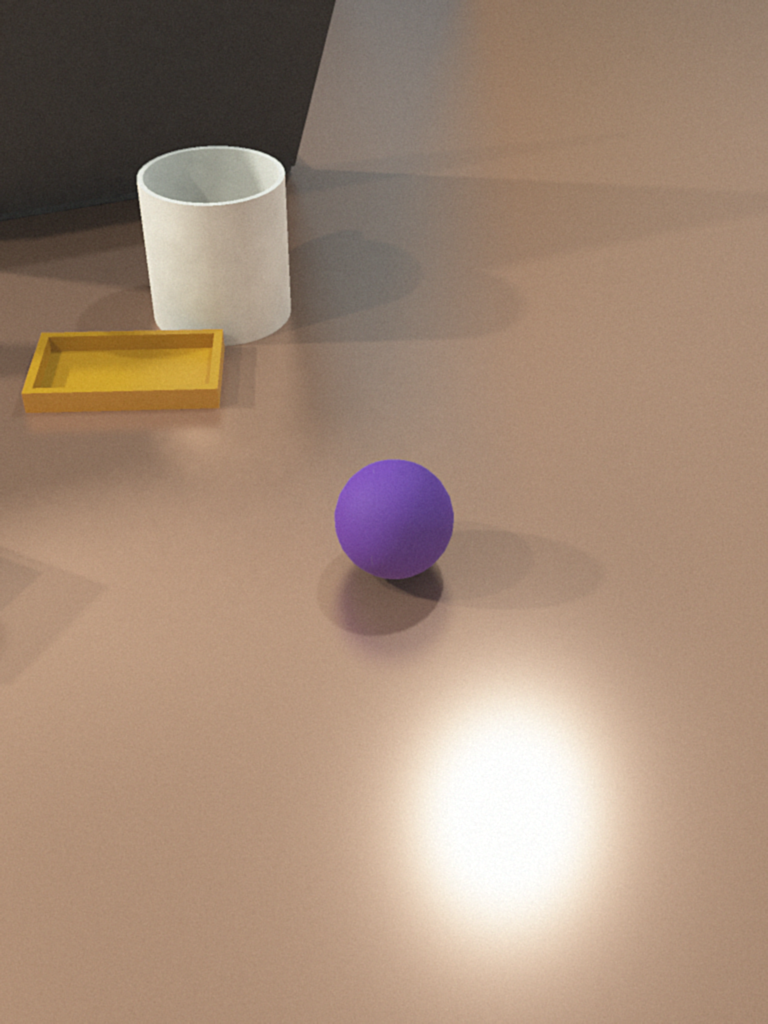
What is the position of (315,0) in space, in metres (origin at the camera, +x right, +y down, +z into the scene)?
(-0.045, -0.336, 0.769)

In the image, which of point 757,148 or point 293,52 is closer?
point 293,52

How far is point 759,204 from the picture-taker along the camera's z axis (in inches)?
35.56

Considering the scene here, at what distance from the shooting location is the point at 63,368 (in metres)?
0.704

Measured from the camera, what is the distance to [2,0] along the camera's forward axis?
0.678m

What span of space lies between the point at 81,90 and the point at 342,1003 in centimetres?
60.9

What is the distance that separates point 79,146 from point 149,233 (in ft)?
0.540

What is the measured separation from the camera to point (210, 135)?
0.862 meters

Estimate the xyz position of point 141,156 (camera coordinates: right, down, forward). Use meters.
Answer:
(-0.178, -0.260, 0.856)

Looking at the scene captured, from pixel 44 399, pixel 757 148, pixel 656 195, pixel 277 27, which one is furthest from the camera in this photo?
pixel 757 148

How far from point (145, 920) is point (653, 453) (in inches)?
14.65

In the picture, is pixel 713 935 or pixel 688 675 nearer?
pixel 713 935

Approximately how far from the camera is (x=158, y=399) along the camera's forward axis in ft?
2.202

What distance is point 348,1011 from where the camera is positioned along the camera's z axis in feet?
1.296

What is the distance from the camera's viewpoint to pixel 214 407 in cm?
67.7

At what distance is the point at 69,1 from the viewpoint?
0.697 m

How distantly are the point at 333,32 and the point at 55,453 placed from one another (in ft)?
2.501

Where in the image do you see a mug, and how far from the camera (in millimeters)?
(217,242), 688 millimeters
